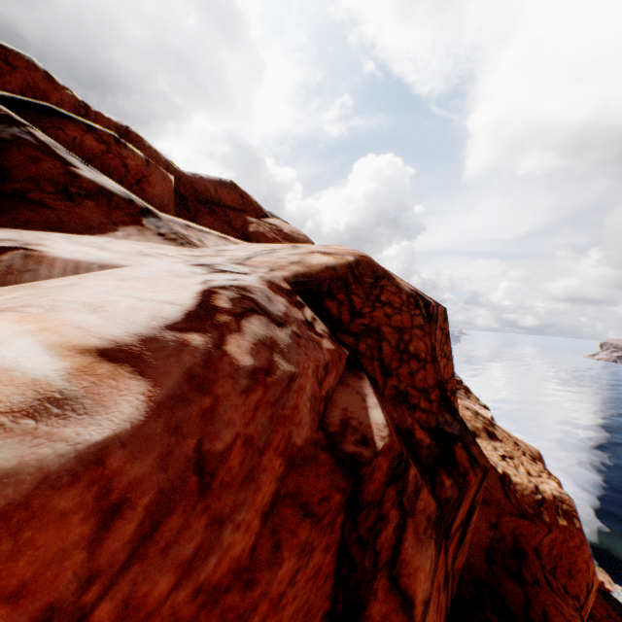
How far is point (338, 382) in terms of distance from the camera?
4934mm

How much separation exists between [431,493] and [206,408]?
4377mm

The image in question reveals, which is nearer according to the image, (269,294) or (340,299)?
(269,294)

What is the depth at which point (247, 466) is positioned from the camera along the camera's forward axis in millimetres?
2680

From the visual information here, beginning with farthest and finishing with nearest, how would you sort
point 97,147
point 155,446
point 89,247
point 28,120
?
point 97,147, point 28,120, point 89,247, point 155,446

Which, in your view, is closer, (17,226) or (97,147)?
(17,226)

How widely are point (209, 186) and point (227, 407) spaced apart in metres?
20.7

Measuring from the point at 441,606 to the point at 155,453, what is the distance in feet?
22.3

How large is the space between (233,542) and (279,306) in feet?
9.82

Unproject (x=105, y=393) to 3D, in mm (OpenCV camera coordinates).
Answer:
(-1203, 481, 1820)

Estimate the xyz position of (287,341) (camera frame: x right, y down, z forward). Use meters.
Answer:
(-0.30, 0.39, 3.97)

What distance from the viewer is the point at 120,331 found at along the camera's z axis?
8.32ft

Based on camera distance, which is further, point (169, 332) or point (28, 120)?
point (28, 120)

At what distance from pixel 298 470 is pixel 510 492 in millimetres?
11210

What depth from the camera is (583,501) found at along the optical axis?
38969 mm

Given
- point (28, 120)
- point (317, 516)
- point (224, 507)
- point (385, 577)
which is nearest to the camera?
point (224, 507)

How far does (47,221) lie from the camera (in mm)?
6926

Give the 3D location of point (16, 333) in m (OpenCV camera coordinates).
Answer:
(-2.05, 0.16, 2.16)

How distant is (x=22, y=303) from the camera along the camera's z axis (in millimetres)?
2840

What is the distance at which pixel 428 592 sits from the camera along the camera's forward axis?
14.3ft

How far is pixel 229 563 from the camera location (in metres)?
2.49

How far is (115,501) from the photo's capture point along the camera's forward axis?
5.32 ft

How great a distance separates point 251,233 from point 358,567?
17794 millimetres
